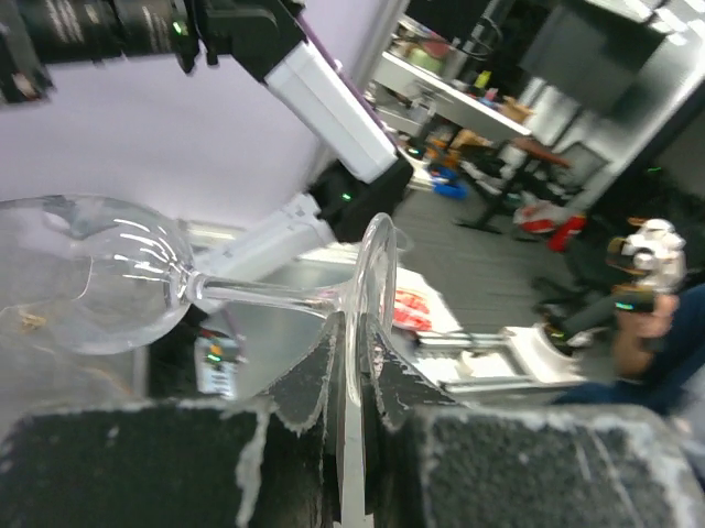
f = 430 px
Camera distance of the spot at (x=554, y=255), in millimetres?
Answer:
3914mm
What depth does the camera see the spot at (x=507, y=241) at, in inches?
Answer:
145.4in
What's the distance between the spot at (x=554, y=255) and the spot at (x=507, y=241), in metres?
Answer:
0.570m
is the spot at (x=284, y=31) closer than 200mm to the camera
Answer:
no
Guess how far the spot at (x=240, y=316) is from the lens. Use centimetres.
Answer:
73.5cm
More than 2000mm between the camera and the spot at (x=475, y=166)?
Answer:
yes
